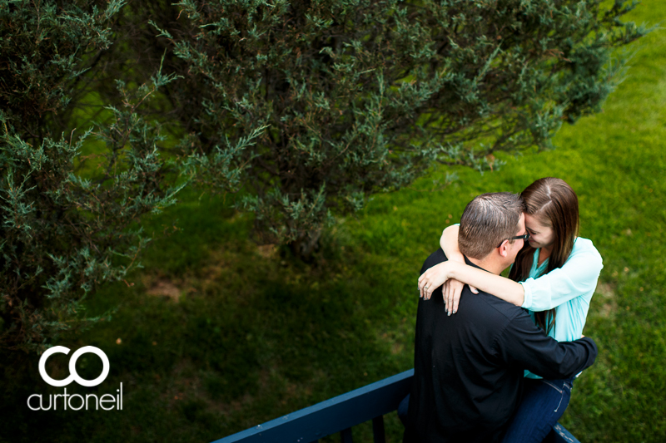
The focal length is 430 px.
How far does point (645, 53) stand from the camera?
9.57 metres

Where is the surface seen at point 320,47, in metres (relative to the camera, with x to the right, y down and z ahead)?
(-0.11, -1.52, 3.77)

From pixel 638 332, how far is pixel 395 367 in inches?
111

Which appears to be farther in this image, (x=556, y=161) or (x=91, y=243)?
(x=556, y=161)

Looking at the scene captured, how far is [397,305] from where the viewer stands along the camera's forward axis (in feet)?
17.4

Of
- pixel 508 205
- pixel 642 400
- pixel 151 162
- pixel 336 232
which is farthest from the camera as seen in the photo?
pixel 336 232

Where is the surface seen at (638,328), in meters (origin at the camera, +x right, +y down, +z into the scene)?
(3.51, 1.24, 4.95)

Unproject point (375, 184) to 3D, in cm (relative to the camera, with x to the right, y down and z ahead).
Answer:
(40, -35, 402)

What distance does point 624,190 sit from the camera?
22.2 ft

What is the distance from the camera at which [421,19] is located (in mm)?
3748

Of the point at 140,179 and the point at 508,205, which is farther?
the point at 140,179

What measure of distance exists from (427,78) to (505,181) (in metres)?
3.73

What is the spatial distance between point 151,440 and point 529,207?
3.78 metres

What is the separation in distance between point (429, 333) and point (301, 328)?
2.79 m

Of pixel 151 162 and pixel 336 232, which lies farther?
pixel 336 232

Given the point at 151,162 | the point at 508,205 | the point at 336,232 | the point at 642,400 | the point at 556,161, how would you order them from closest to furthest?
1. the point at 508,205
2. the point at 151,162
3. the point at 642,400
4. the point at 336,232
5. the point at 556,161

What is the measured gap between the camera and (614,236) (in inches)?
240

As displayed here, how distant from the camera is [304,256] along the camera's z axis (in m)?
5.71

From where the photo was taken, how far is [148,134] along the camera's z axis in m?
3.17

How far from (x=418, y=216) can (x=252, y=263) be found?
257 centimetres

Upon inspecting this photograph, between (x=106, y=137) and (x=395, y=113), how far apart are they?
7.39ft

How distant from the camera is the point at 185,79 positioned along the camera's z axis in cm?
357

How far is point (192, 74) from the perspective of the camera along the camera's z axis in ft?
10.8
